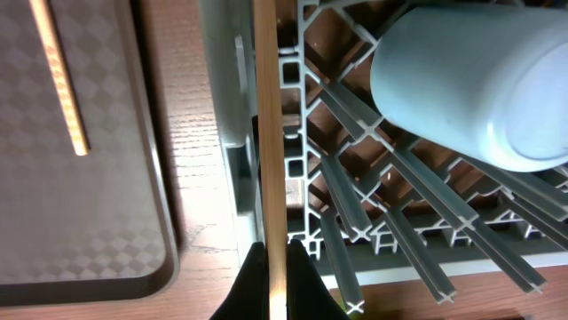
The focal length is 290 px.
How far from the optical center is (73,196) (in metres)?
0.22

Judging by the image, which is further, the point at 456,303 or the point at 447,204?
the point at 456,303

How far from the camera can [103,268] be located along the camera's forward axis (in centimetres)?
25.3

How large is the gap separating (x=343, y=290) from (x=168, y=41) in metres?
0.19

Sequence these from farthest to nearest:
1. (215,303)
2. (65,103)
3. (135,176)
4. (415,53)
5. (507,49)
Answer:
(215,303) > (135,176) > (65,103) > (415,53) > (507,49)

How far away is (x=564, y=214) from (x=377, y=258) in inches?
5.19

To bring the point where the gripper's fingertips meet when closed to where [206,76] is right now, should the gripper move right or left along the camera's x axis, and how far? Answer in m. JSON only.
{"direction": "left", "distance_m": 0.050}

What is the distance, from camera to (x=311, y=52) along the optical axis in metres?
0.19

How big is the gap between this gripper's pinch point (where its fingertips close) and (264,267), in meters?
0.02

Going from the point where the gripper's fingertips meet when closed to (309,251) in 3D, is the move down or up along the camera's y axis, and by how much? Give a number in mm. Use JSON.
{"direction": "down", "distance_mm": 43}

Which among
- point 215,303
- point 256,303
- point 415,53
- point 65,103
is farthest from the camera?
point 215,303

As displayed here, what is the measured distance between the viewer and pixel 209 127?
20.7 centimetres

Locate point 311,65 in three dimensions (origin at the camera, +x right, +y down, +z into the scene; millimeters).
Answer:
(20, -63, 195)

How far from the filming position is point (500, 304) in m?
0.32

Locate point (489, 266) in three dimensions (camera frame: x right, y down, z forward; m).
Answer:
(0.177, 0.091, 0.243)

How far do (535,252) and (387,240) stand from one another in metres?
0.13

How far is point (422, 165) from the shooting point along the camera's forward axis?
7.29 inches

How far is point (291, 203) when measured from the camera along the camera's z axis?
0.23 m

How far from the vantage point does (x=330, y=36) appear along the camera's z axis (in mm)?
187

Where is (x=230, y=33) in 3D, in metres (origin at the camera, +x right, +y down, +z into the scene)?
(-0.017, -0.041, 0.094)

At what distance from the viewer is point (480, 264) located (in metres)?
0.24

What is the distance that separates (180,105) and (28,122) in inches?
4.09

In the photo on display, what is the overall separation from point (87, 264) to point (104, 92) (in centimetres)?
15.9

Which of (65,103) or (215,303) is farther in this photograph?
(215,303)

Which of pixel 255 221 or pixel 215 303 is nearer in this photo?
pixel 255 221

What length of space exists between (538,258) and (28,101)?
1.351 feet

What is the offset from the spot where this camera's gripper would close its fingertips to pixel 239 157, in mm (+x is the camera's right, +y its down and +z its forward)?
(-18, -35, 26)
